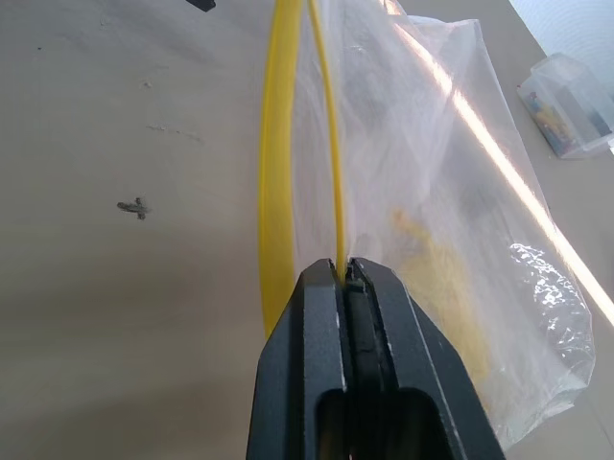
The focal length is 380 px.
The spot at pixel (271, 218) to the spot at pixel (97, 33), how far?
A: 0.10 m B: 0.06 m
A: 0.10 m
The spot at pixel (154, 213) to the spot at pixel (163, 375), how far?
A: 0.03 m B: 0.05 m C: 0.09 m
B: 0.05 m
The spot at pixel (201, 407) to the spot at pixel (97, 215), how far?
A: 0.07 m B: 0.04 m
A: 0.07 m
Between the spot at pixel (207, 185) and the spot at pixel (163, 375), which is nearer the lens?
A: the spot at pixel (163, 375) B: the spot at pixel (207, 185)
A: the spot at pixel (163, 375)
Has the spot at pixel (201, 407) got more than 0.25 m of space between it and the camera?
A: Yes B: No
B: No
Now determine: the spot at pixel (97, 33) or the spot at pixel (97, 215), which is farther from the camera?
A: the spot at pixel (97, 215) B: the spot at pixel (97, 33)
B: the spot at pixel (97, 33)
